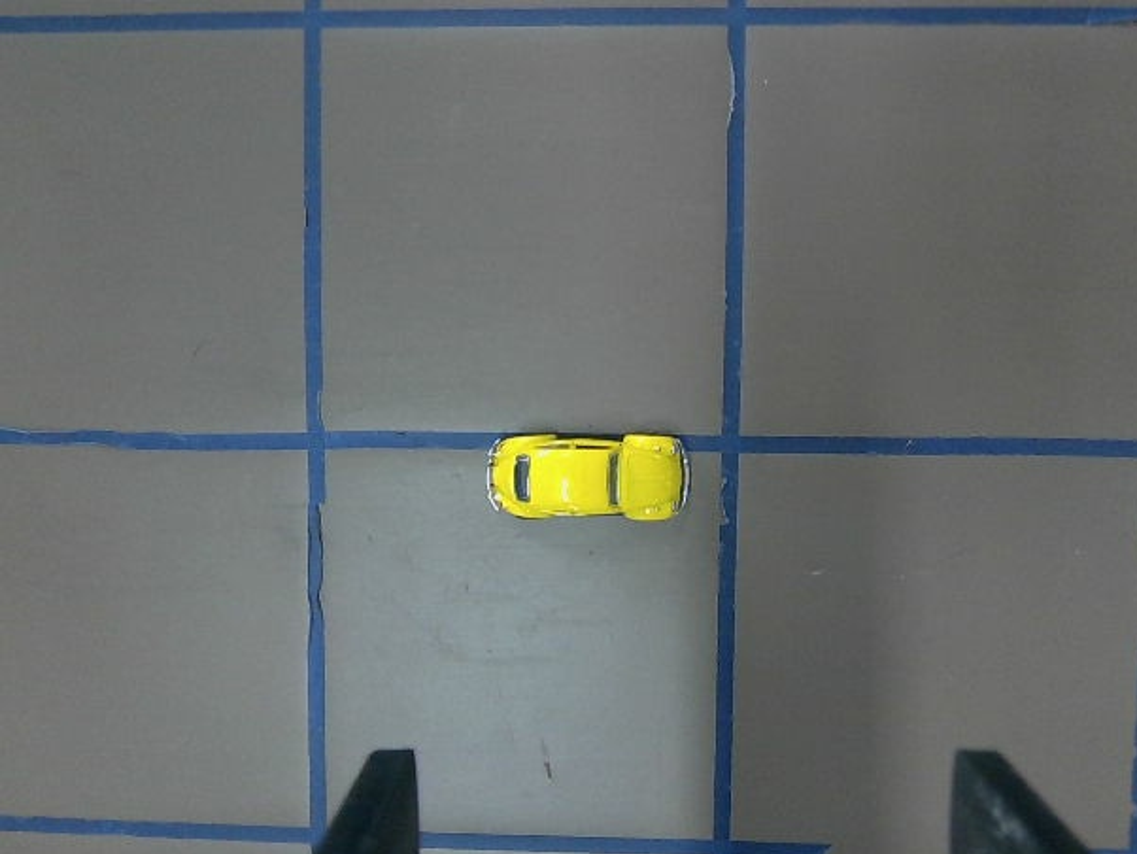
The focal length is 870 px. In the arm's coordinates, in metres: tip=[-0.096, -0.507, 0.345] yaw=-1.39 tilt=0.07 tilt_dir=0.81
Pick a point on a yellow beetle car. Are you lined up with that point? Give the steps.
Yellow beetle car: pixel (543, 477)
Where the gripper would land: (657, 527)
Gap right in the image: about -0.061 m
Gap up in the image: about 0.033 m
Image right, in the arm's axes = (cos(yaw), sin(yaw)) = (cos(-1.39), sin(-1.39)) = (0.180, -0.984)
Image up, in the arm's axes = (-sin(yaw), cos(yaw)) = (0.984, 0.180)
Move = gap right * image right + gap up * image up = -0.061 * (0.180, -0.984) + 0.033 * (0.984, 0.180) = (0.021, 0.066) m
Target = tip + move = (-0.096, -0.507) + (0.021, 0.066) = (-0.075, -0.441) m
Length of the move = sqrt(0.021^2 + 0.066^2) = 0.069 m
Lined up (within 0.02 m)? 0.069 >= 0.02, so no
